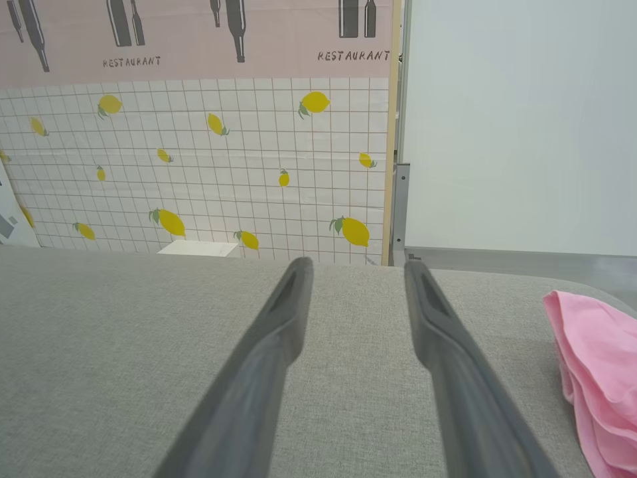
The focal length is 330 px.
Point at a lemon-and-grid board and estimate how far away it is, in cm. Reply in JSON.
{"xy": [150, 163], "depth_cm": 96.3}
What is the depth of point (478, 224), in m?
1.035
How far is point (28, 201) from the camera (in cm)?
108.7
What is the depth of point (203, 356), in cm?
29.3
